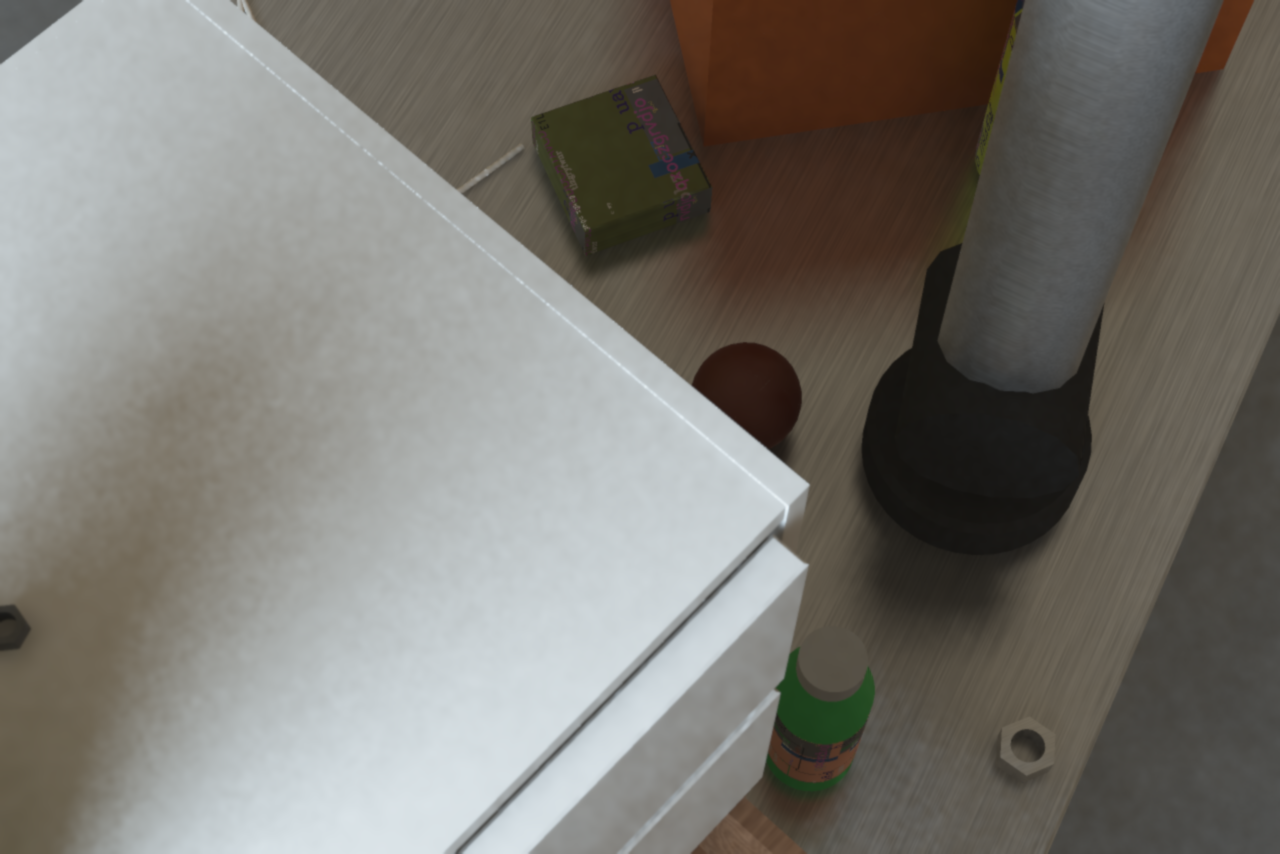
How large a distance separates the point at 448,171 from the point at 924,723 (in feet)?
1.305

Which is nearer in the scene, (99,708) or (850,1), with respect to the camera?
(99,708)

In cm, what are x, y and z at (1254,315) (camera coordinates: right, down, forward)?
(32.8, -6.0, 113.3)

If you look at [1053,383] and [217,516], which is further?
[1053,383]

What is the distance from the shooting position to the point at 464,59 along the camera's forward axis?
119.9cm

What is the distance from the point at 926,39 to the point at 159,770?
2.417 ft

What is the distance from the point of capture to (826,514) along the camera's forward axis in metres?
1.081

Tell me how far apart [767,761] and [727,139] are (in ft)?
1.162

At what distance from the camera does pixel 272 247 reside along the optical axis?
0.554 meters

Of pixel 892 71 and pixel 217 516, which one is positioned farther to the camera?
pixel 892 71

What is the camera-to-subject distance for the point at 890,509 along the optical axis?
1070 mm

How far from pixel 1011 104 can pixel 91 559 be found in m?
0.417

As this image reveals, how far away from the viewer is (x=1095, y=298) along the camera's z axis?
891 mm

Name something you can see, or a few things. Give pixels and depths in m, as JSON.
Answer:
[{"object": "bottle", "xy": [821, 710], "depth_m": 0.926}]

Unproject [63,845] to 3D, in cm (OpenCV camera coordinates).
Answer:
(-13.2, 9.6, 48.6)

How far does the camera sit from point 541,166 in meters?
1.169

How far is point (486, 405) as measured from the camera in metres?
0.535

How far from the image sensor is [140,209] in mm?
558
